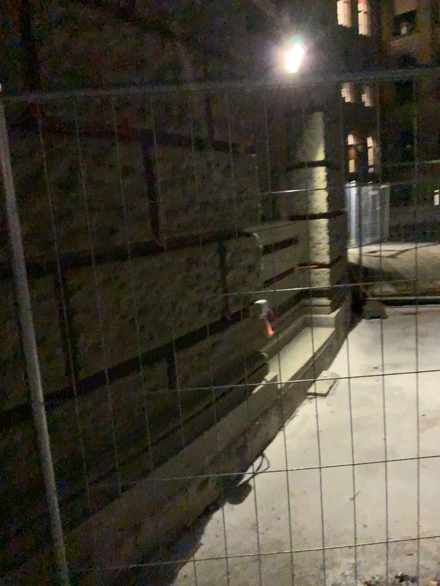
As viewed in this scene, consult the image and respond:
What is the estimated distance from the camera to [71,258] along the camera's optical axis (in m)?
1.95

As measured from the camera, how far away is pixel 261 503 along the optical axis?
8.31ft

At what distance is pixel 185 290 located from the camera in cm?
253

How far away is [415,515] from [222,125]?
7.70 ft

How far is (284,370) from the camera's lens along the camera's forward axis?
149 inches

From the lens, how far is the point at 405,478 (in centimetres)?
270

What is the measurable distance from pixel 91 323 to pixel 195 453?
3.62 feet

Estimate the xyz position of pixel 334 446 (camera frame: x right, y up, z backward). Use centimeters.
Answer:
(75, -104, -317)

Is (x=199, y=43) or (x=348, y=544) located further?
(x=199, y=43)

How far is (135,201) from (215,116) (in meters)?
1.01

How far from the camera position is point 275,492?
2.64 meters

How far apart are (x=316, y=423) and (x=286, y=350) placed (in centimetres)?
178

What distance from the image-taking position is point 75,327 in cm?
191

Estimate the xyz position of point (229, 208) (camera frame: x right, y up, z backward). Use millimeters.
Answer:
(60, 465, -2898)

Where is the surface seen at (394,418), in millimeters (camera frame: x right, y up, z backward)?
(1194, -903, -3330)

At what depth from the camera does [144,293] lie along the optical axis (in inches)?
89.1

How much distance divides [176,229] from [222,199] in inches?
19.7

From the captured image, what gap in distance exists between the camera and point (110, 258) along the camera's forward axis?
215 centimetres

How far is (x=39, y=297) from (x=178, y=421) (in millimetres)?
691
